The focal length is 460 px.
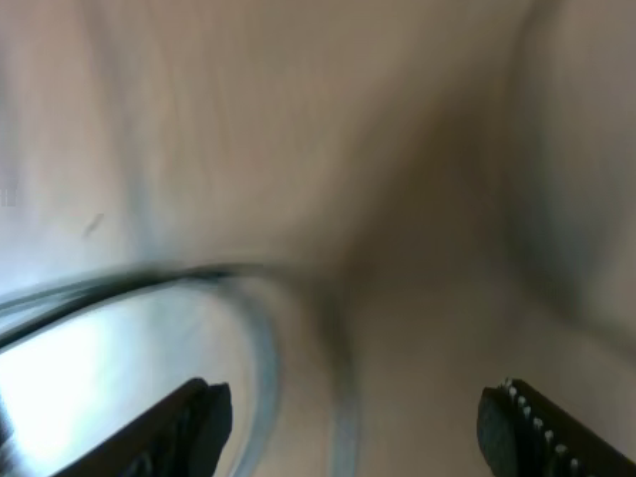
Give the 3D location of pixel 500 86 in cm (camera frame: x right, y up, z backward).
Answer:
(8.2, 6.9, -20.1)

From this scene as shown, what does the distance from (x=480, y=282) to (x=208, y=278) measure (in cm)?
11.4

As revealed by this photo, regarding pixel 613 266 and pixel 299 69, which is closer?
pixel 299 69

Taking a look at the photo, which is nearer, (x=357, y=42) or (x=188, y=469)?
(x=188, y=469)

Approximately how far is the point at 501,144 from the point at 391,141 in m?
0.053

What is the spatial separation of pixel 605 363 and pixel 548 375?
3.4 cm

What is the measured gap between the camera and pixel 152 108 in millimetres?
171

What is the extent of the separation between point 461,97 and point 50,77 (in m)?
0.157

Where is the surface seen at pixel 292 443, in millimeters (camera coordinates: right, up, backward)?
(-10, -79, -180)

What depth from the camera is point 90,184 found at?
0.546 feet

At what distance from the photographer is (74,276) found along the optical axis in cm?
16.5

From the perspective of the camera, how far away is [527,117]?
20.4 centimetres

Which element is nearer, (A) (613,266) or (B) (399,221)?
(B) (399,221)

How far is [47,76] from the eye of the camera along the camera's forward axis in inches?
6.46

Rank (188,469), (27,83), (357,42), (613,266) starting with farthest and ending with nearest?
(613,266)
(357,42)
(27,83)
(188,469)

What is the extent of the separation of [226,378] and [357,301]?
5.8 centimetres

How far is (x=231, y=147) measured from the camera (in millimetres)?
177

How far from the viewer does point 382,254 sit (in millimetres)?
188

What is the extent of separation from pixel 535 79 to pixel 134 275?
0.624 ft

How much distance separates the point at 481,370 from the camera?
0.197 metres

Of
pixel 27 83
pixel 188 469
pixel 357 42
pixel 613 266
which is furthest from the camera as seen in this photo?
pixel 613 266

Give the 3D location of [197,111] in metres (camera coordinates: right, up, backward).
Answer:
(-0.044, 0.046, -0.174)

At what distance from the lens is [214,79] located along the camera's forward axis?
176 mm
